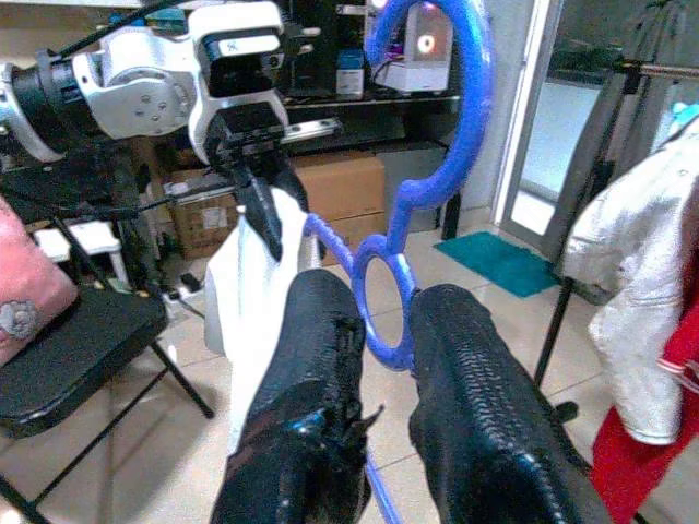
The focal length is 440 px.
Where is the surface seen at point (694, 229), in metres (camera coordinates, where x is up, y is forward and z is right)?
(0.037, 0.578, 0.456)

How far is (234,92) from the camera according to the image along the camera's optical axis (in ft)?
0.860

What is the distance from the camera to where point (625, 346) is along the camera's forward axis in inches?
25.30

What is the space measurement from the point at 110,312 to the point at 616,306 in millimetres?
968

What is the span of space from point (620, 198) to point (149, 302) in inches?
37.01

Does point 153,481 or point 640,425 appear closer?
point 640,425

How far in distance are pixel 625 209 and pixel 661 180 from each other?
5.8cm

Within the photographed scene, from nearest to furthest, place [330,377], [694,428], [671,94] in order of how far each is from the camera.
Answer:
[330,377] → [694,428] → [671,94]

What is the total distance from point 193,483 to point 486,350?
1105 millimetres

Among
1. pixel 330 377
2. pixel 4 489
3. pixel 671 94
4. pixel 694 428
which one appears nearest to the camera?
pixel 330 377

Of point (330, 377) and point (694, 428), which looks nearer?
point (330, 377)

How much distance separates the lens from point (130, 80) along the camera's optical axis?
0.289 metres

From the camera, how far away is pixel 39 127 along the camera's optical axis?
29.6cm

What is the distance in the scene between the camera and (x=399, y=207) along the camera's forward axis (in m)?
0.109

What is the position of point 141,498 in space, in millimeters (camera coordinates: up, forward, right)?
(-530, 957, -460)

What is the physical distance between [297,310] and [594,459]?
89.1 cm

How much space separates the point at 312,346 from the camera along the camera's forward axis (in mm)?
70

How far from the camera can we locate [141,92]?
296 millimetres

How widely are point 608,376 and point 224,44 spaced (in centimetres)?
70.7

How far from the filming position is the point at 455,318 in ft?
0.255

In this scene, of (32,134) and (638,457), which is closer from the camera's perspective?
(32,134)

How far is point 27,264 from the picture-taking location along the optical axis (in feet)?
2.819

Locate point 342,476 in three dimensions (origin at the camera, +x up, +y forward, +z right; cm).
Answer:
(-3.1, 6.3, -0.1)
